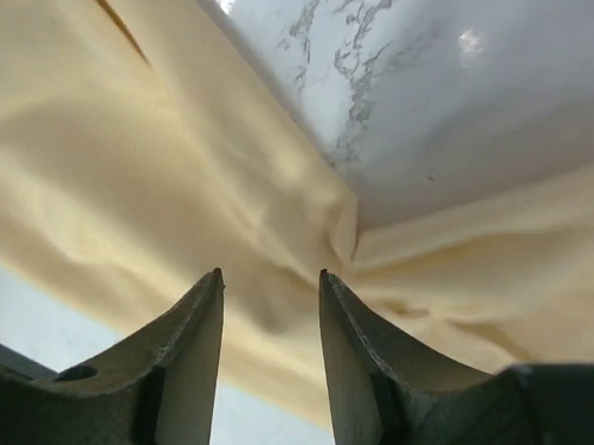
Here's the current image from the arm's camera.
What distance separates the surface at <178, 52> from the camera? Report lengths in cm.
about 14.3 centimeters
Find the depth of the surface at <281, 131>. Report lengths in cm.
about 15.4 centimeters
Which one's nearer, the surface at <393, 89> or the surface at <194, 195>?
the surface at <393, 89>
Give the depth of the surface at <269, 239> relative to the camera. Report lengths in cm.
about 17.4 centimeters
